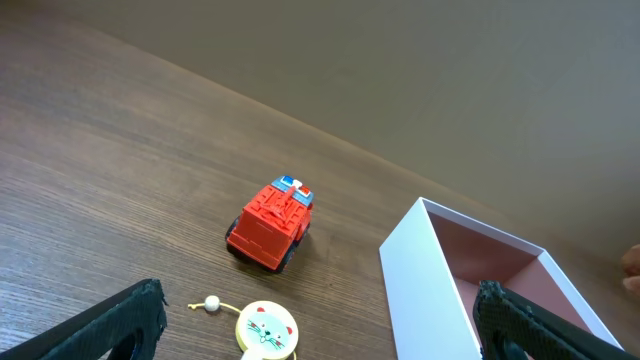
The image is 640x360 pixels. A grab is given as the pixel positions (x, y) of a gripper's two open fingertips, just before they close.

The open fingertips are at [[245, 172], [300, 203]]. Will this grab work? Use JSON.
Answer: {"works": false, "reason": "slips"}

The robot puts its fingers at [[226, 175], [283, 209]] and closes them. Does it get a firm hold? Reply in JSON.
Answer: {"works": false, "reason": "finger_hits_object"}

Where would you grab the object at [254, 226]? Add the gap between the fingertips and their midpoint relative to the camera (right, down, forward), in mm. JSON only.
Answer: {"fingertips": [[242, 204], [304, 238]], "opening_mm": 67, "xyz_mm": [-44, 38, 307]}

